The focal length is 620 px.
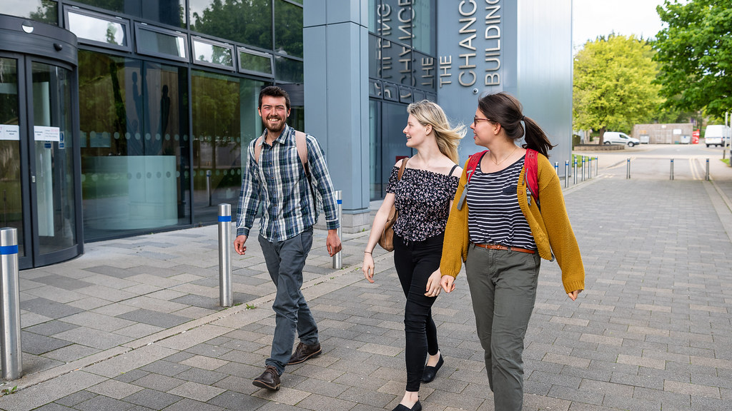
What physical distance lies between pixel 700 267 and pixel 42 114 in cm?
871

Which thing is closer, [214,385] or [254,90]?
[214,385]

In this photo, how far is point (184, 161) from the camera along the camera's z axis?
11680 millimetres

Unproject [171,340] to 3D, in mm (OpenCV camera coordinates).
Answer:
(-1556, 1082, 4926)

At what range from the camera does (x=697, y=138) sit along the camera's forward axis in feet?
260

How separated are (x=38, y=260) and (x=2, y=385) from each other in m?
3.97

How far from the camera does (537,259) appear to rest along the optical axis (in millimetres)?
3098

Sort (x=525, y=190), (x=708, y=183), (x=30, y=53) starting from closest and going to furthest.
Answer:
1. (x=525, y=190)
2. (x=30, y=53)
3. (x=708, y=183)

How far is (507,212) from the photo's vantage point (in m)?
3.04

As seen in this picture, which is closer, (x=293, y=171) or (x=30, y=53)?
(x=293, y=171)

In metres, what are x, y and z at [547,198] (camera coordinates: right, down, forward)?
(0.88, -0.03, 2.99)

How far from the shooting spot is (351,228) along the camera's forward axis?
36.8 ft

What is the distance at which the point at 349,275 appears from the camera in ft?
24.6

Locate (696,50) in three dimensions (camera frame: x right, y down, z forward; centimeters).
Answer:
(1196, -562, 2230)

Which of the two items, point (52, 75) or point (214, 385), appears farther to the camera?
point (52, 75)

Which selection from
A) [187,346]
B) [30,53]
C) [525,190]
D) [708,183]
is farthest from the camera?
[708,183]

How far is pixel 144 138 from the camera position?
1083 cm

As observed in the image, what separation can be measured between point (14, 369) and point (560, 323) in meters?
4.27

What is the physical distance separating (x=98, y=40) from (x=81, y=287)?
4.88 m

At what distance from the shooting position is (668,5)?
24375 millimetres

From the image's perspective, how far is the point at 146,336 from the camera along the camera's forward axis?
5008 mm

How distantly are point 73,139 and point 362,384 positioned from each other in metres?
6.17

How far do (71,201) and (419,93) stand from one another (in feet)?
42.3
